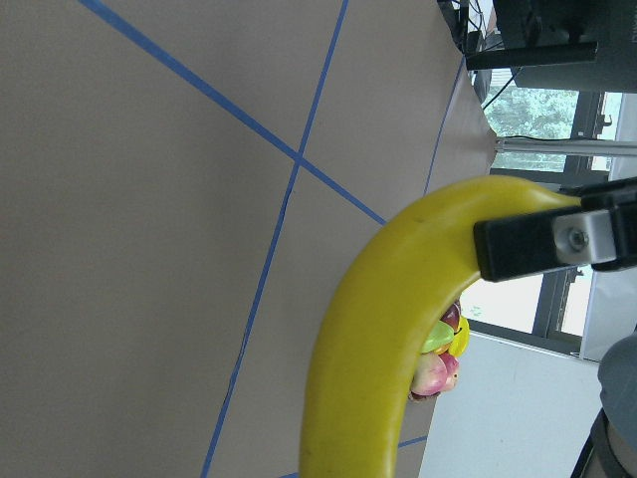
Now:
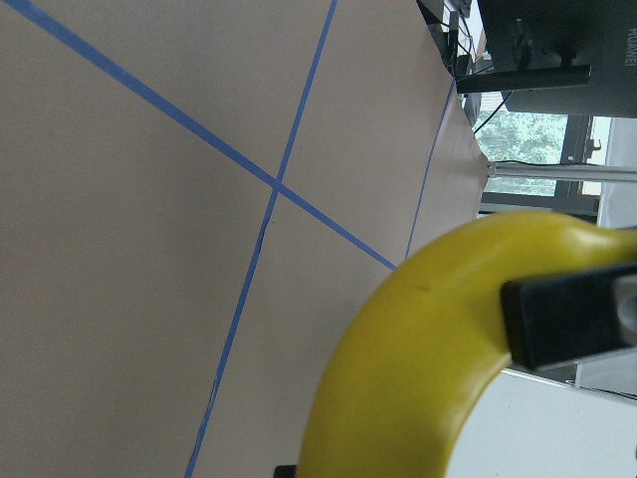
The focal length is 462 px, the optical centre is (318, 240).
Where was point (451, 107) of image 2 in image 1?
[460, 84]
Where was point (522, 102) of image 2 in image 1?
[530, 78]
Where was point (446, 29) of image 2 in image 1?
[457, 6]
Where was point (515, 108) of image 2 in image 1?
[523, 83]
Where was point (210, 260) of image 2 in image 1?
[240, 225]
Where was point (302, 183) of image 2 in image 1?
[320, 156]
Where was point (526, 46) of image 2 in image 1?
[534, 23]
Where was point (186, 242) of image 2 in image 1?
[220, 208]
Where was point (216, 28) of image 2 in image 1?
[245, 14]
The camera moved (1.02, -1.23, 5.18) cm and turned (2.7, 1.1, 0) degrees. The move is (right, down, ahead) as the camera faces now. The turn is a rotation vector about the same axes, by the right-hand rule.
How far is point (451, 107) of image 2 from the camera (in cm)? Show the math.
Same point in image 1: (460, 84)
Lens distortion: small
Without the rotation = (460, 84) rotated by (-2.7, -1.1, 0) degrees = (448, 109)
Parallax in x = 448 - 451 = -3 px, too small to triangulate
Estimated depth: about 91.9 cm
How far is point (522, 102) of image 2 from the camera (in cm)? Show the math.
Same point in image 1: (530, 78)
Lens distortion: small
Without the rotation = (530, 78) rotated by (-2.7, -1.1, 0) degrees = (516, 103)
Parallax in x = 516 - 522 = -6 px, too small to triangulate
Estimated depth: about 112.7 cm
